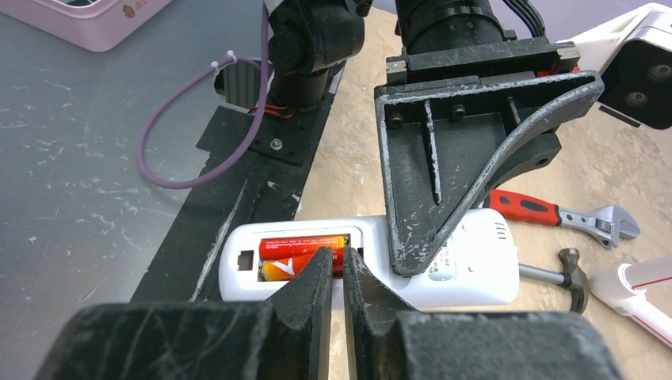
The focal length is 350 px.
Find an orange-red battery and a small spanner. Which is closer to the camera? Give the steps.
Orange-red battery: pixel (278, 248), depth ~ 16.0 cm
Small spanner: pixel (608, 223), depth ~ 43.9 cm
Compare the depths: 16.0 < 43.9
Answer: orange-red battery
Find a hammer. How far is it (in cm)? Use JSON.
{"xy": [570, 280], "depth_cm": 38.2}
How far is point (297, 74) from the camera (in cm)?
36.2
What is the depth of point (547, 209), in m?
0.426
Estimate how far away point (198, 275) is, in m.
0.312
